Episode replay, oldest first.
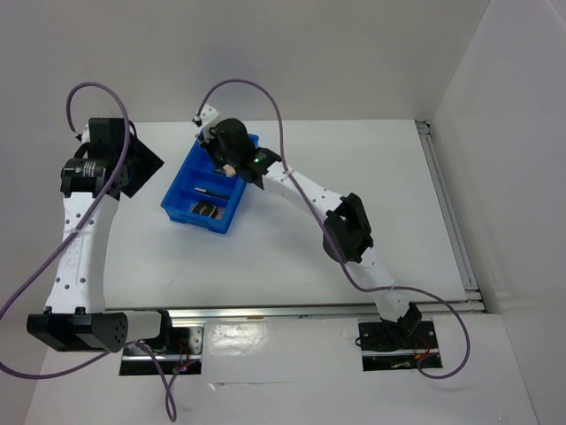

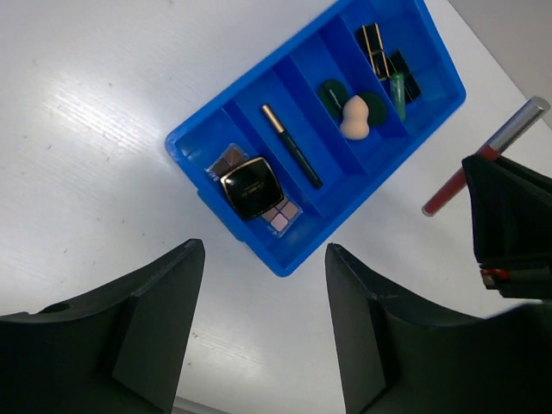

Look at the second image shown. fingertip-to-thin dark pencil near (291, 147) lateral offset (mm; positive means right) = 24
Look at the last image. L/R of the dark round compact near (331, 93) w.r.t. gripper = right
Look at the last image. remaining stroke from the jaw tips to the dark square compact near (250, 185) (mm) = 196
